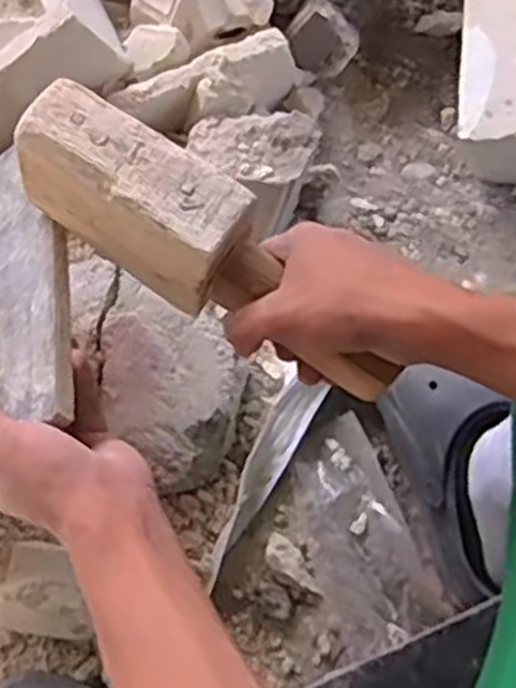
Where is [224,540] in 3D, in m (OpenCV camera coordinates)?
(-0.029, 0.149, 0.683)

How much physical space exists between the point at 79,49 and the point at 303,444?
0.379 meters

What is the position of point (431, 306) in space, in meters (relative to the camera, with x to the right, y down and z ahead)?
(0.082, -0.020, 0.418)

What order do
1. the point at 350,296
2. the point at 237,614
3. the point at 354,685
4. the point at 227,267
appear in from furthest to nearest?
the point at 237,614 > the point at 354,685 > the point at 227,267 > the point at 350,296

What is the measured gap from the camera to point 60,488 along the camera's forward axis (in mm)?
444

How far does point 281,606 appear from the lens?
27.34 inches

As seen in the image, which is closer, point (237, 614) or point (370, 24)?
point (237, 614)

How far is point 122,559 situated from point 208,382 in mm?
255

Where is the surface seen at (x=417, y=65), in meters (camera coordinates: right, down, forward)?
(0.158, -0.280, 0.837)

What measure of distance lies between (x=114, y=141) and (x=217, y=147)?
0.270m

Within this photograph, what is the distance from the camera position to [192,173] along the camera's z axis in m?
0.453

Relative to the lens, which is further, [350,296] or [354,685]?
[354,685]

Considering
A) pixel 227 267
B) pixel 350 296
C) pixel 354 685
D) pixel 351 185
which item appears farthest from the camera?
pixel 351 185

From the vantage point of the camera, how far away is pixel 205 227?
444 millimetres

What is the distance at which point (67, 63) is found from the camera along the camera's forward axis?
689 millimetres

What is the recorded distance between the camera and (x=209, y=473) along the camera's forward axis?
0.683 meters

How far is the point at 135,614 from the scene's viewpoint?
0.419 m

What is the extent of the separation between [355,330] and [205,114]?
36.8cm

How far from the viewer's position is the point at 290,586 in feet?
2.286

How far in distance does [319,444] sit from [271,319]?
0.921 ft

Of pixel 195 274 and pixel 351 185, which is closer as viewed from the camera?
pixel 195 274

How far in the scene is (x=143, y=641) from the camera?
1.347ft

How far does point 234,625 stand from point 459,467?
218mm
